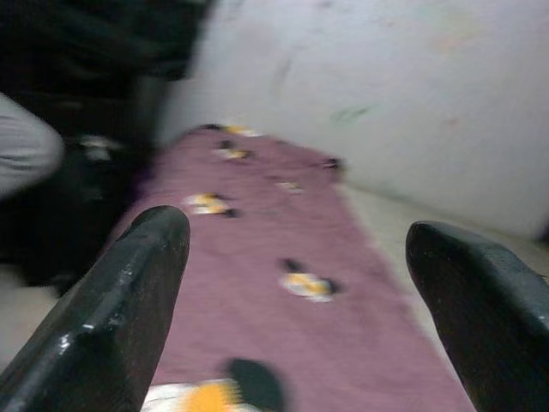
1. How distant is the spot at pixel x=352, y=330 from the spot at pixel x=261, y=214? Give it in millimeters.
around 402 millimeters
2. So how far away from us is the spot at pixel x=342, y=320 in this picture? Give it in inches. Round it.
around 26 inches
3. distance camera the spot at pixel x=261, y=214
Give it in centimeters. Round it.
around 94 centimeters
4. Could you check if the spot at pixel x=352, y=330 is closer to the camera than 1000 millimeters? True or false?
true
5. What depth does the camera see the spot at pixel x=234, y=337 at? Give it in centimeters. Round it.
around 55 centimeters
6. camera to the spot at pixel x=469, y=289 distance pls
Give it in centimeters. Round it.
around 7 centimeters
